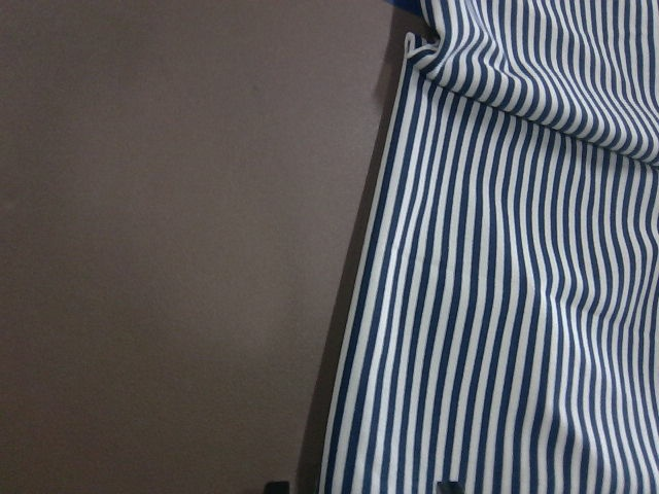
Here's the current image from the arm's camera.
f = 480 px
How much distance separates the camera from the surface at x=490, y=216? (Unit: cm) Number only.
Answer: 19.5
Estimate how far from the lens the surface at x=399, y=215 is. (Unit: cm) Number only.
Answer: 18.3
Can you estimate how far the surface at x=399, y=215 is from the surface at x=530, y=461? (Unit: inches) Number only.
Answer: 4.1
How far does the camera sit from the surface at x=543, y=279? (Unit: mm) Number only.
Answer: 191
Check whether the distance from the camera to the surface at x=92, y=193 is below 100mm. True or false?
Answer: false
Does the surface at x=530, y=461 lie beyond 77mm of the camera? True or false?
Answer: true
